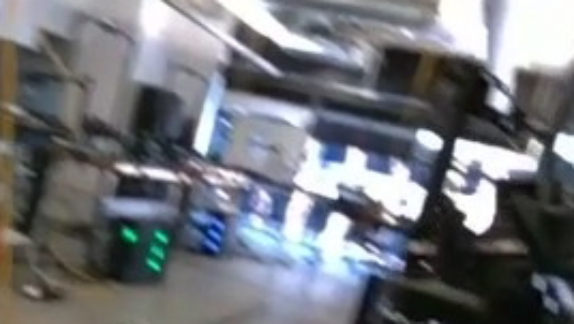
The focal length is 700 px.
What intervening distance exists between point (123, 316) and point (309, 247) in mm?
2114

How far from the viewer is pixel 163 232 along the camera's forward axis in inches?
202.14

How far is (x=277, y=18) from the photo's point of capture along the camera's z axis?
5787 millimetres

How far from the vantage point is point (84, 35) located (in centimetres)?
553.1

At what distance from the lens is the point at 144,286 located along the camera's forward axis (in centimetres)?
483.3

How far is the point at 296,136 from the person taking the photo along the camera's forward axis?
573.8 cm

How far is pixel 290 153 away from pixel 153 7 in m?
1.619

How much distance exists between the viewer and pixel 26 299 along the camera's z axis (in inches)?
147.49

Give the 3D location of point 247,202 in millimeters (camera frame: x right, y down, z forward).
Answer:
(-342, 339, 5722)

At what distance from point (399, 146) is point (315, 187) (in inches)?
28.80

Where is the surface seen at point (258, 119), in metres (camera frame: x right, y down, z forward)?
(-0.255, -0.339, 5.734)

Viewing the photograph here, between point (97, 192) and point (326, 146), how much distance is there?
1.886 metres

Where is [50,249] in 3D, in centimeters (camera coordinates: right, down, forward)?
(-162.0, 59.2, 456.0)

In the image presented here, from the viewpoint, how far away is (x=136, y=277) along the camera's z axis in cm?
494.0

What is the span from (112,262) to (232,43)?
2.067m

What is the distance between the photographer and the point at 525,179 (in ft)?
2.184

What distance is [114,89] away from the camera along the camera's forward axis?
5579 mm
